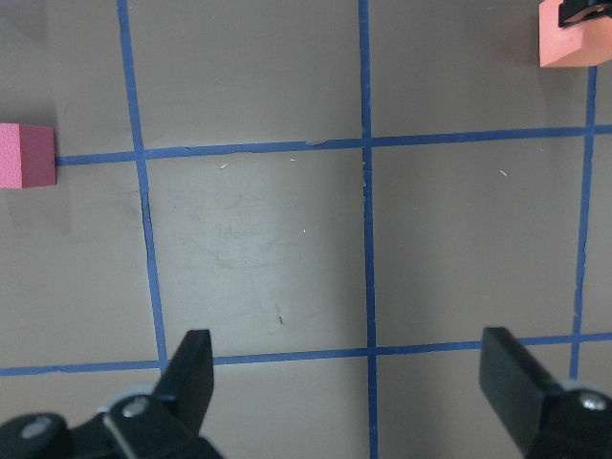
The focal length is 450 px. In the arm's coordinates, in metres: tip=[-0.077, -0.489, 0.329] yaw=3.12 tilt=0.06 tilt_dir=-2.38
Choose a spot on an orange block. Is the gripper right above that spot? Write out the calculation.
Orange block: pixel (580, 45)
Going straight down, the gripper lands at: (317, 214)
Error right in the image ≈ 0.235 m
Error up in the image ≈ 0.157 m
Image right, in the arm's axes = (cos(yaw), sin(yaw)) = (cos(3.12), sin(3.12)) = (-1.000, 0.022)
Image up, in the arm's axes = (-sin(yaw), cos(yaw)) = (-0.022, -1.000)
Move = error right × image right + error up × image up = 0.235 × (-1.000, 0.022) + 0.157 × (-0.022, -1.000) = (-0.238, -0.152) m
Target = tip + move = (-0.077, -0.489) + (-0.238, -0.152) = (-0.315, -0.641) m
Distance to move = √((-0.238)² + (-0.152)²) = 0.282 m
Lined up (within 0.02 m)? 0.282 ≥ 0.02, so no
